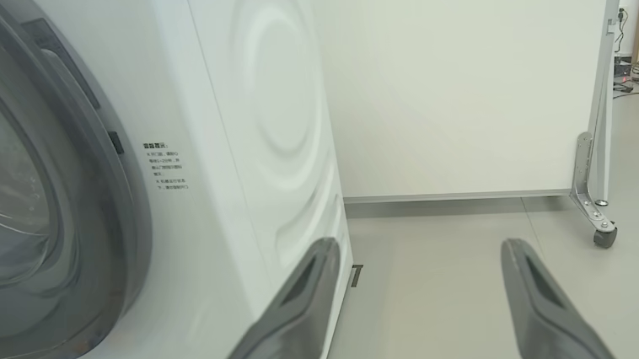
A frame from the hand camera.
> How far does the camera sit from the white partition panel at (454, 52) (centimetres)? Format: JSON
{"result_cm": 90.4}
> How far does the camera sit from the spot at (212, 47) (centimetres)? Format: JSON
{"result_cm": 42.5}
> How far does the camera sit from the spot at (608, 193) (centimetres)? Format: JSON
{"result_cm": 105.9}
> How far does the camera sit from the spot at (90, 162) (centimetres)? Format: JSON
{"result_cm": 36.1}
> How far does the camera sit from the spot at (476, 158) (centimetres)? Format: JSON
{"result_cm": 98.6}
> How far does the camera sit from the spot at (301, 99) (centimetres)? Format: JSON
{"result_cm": 66.0}
